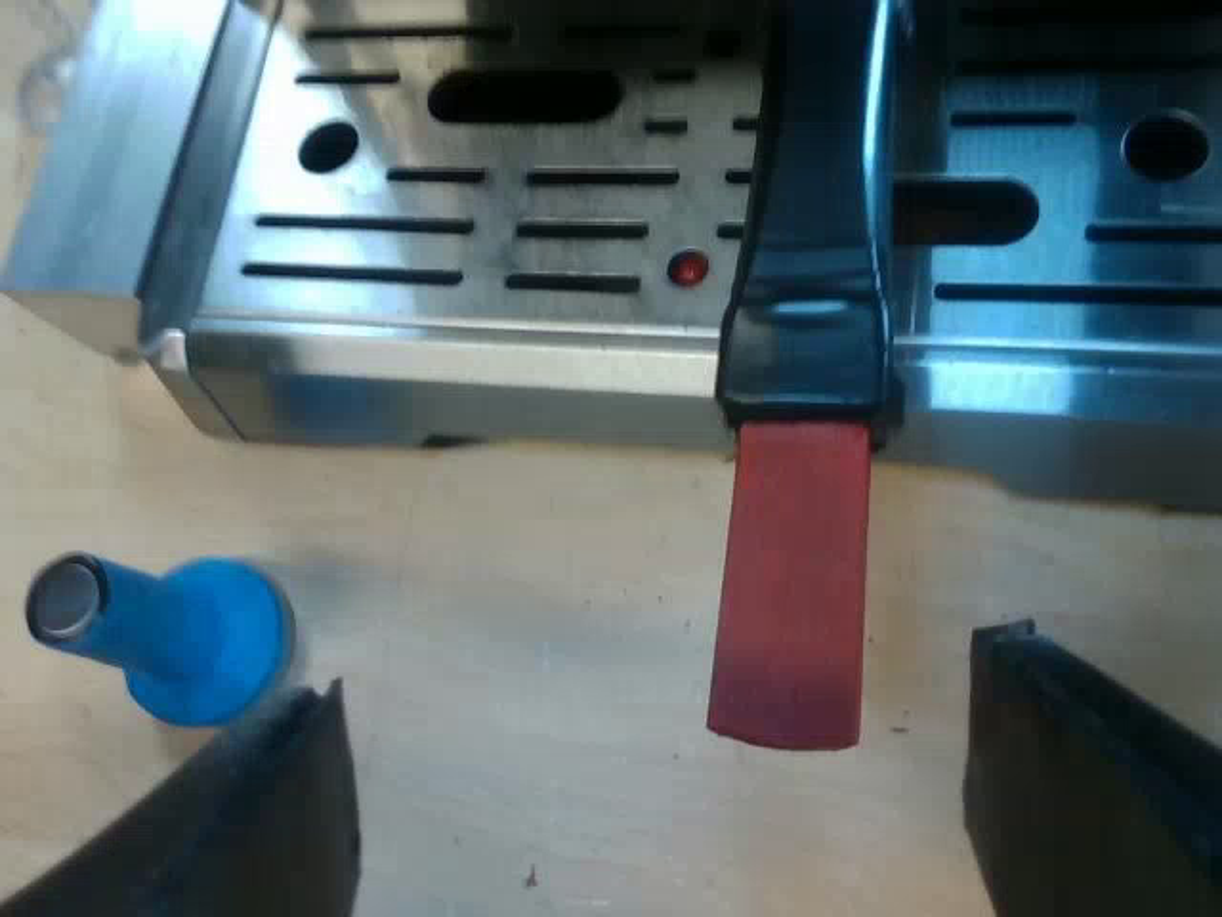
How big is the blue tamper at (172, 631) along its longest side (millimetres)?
75mm
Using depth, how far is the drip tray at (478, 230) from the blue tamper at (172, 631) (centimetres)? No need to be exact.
14cm
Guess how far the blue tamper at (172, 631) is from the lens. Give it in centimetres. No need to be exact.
32cm
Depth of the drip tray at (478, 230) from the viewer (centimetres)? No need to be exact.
32cm
